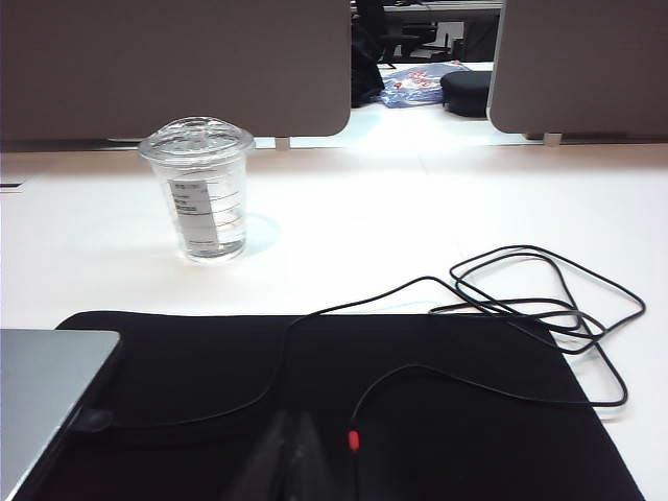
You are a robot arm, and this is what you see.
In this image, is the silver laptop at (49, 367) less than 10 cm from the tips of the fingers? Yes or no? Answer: No.
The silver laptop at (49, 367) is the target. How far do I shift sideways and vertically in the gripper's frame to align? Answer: 17.0 cm left, 13.0 cm down.
